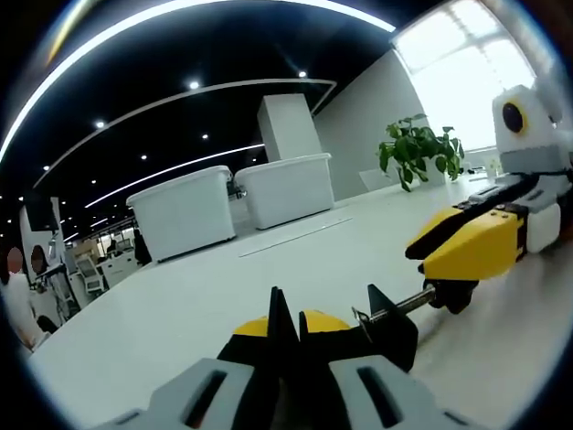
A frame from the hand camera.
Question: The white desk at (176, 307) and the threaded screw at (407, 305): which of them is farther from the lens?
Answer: The white desk.

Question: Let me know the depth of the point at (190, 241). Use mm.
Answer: 644 mm.

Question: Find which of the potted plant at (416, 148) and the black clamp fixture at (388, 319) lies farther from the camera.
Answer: The potted plant.

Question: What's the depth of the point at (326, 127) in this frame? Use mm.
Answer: 4055 mm.

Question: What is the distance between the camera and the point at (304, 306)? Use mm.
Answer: 157 mm.

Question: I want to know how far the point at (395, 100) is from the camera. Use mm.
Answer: 2144 mm.

